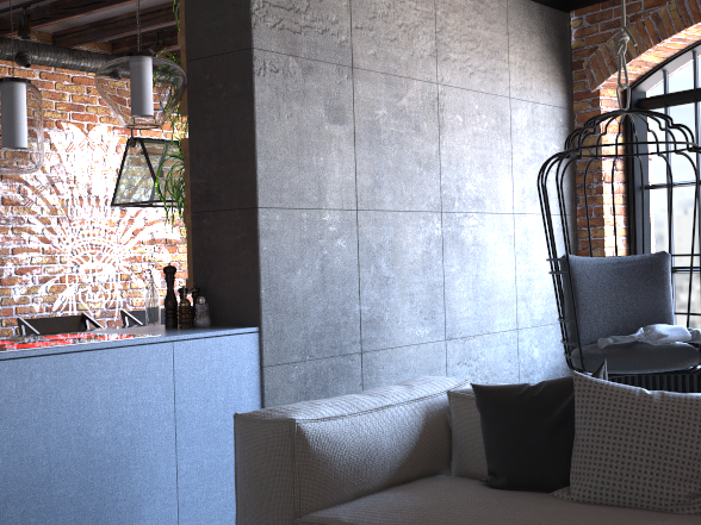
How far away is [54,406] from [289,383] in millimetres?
1196

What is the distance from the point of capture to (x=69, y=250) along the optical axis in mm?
7323

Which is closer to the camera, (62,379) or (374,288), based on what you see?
(62,379)

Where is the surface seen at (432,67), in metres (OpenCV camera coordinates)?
(0.42, -1.01, 5.48)

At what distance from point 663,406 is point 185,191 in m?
2.63

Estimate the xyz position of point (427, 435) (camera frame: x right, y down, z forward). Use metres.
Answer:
(0.26, 0.58, 3.55)

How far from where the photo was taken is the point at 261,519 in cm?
320

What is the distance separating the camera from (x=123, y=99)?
4086 mm

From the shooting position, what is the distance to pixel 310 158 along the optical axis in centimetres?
470

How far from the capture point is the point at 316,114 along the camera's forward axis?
474 cm

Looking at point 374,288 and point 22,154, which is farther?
point 374,288

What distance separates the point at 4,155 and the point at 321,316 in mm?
1632

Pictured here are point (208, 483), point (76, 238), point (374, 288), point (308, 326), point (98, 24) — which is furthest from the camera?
point (76, 238)

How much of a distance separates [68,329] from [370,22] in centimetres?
290

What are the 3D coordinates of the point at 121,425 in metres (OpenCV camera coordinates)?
(-0.84, 0.59, 3.85)

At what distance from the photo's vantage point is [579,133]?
4514mm

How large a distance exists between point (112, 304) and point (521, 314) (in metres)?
3.07

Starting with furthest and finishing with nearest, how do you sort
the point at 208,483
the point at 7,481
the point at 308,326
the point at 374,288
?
1. the point at 374,288
2. the point at 308,326
3. the point at 208,483
4. the point at 7,481

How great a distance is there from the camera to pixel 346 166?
16.1ft

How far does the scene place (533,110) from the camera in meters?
6.32

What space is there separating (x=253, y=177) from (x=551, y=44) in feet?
9.31

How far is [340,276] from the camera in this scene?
4847mm
